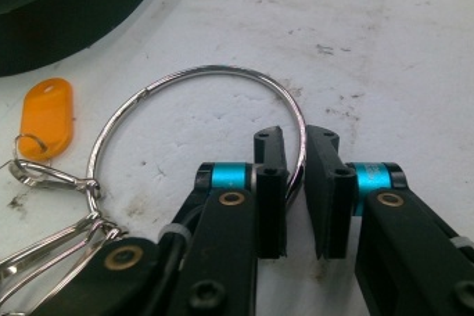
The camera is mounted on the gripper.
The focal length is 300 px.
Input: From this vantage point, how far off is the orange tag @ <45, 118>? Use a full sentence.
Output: Seen from the camera, the orange tag @ <45, 118> lies at a depth of 135 millimeters.
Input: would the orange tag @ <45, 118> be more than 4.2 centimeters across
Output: No
